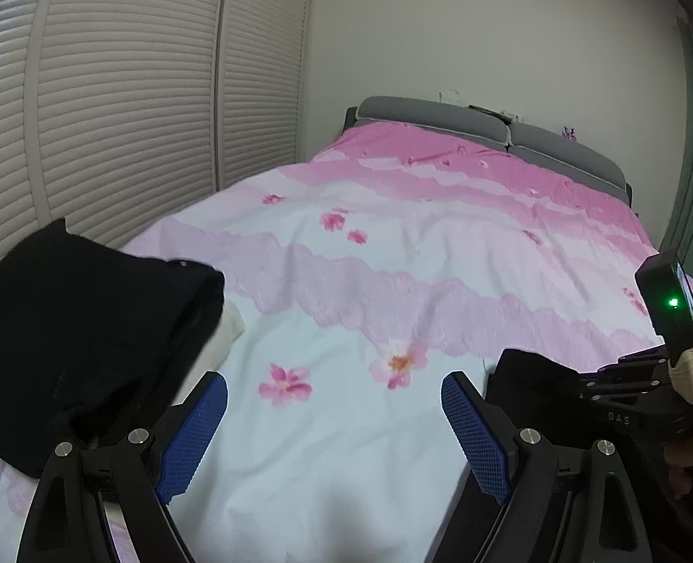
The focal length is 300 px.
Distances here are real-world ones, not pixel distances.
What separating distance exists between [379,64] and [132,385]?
214.9cm

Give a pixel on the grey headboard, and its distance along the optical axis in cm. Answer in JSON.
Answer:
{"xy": [484, 128], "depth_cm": 140.6}

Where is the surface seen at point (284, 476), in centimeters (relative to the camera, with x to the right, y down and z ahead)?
(-4.4, 14.1, 18.1)

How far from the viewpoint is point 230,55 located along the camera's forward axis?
107.5 cm

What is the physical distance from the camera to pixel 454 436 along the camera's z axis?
210 mm

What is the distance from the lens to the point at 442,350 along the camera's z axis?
0.962ft

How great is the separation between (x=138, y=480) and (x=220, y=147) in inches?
59.95

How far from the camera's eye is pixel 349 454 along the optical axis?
0.668 feet

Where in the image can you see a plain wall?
(484, 35)

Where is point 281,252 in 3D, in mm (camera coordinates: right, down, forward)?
(-92, -42, 418)

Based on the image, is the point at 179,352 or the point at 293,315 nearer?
the point at 179,352

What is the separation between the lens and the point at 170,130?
0.951m

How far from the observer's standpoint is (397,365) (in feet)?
0.941

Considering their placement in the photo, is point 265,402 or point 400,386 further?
point 400,386

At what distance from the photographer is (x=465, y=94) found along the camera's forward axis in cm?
155.0

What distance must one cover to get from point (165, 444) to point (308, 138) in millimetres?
2243

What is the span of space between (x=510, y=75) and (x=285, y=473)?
2.209 m

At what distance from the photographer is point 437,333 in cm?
31.3

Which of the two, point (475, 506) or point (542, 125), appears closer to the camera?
point (475, 506)
